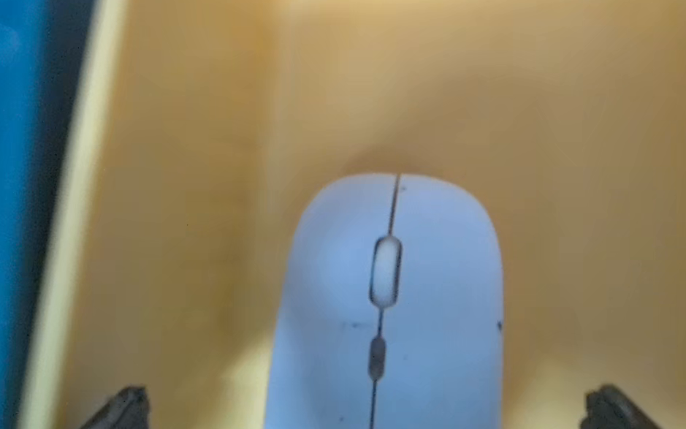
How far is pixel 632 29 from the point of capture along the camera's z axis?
0.425 feet

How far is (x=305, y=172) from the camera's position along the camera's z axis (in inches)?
5.87

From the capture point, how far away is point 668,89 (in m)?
0.128

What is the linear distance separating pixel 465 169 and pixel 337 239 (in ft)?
0.138

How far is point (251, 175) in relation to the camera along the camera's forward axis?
14.7 centimetres

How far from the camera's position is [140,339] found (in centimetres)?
11.3

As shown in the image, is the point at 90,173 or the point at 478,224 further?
the point at 478,224

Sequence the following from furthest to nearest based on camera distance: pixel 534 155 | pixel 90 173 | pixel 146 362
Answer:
1. pixel 534 155
2. pixel 146 362
3. pixel 90 173

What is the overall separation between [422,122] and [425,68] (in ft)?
0.051

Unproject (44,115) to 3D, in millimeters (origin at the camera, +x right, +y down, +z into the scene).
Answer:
(-58, -19, 96)

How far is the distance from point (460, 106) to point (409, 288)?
0.053 meters

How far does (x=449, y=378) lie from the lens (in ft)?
0.386

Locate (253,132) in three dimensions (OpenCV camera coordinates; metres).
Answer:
(-0.026, -0.023, 0.145)

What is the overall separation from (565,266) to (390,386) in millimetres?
57

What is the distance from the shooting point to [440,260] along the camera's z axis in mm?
122

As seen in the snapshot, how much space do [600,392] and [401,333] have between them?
0.043m

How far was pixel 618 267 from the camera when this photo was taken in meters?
0.131

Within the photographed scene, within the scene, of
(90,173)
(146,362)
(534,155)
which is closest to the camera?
(90,173)

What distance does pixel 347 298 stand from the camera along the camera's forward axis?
0.411ft

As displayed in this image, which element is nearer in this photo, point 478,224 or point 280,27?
point 478,224

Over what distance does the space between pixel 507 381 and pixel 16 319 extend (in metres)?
0.113

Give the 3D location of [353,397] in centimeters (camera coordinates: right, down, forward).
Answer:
(0.3, 3.8, 12.1)

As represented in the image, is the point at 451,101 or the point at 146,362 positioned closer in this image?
the point at 146,362
